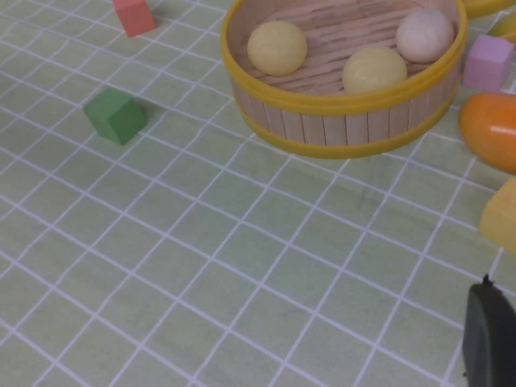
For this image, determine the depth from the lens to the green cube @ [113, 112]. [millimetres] 446 millimetres
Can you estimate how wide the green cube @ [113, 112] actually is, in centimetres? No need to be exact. 5 centimetres
